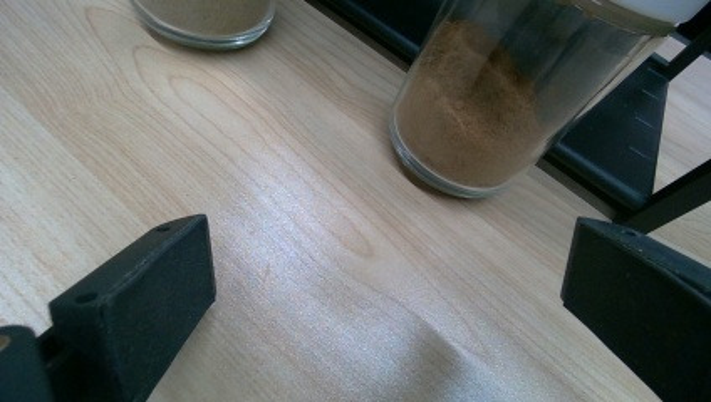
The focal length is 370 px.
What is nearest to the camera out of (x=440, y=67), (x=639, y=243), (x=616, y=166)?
(x=639, y=243)

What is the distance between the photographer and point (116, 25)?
150mm

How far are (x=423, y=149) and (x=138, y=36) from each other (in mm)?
127

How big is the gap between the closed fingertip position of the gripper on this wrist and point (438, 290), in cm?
3.2

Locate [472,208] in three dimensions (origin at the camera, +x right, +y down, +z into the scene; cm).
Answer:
(4.8, 0.3, 14.9)

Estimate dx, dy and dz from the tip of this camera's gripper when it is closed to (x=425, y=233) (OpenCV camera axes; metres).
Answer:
(0.017, 0.006, 0.022)

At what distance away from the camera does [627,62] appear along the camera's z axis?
0.096 m

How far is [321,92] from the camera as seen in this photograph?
0.163m

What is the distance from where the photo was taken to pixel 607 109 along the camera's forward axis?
213mm

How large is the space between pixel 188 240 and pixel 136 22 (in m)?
0.134

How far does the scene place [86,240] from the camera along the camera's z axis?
0.324 ft

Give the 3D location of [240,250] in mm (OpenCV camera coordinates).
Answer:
(-35, 15, 110)

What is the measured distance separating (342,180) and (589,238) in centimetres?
8.3

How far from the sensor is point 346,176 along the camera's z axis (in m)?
0.139

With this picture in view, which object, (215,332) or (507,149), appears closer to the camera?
(215,332)

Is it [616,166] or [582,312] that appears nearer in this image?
[582,312]

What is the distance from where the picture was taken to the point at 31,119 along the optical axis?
0.376 ft

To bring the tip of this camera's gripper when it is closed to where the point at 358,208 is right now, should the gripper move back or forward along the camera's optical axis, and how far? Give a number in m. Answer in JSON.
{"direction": "forward", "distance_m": 0.020}

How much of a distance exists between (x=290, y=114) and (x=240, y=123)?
2.1 cm

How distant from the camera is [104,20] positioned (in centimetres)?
15.0

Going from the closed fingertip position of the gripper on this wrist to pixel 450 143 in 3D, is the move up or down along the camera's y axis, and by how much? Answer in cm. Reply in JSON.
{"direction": "up", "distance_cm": 2.7}

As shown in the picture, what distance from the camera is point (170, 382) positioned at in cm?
8.6

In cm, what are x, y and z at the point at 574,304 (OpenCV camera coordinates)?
(5.1, 2.4, 8.4)

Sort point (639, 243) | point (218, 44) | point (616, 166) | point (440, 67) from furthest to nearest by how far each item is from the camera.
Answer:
point (616, 166) > point (218, 44) > point (440, 67) > point (639, 243)

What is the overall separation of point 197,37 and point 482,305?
0.489 ft

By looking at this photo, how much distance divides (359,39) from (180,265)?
169 mm

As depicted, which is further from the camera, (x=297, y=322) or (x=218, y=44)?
(x=218, y=44)
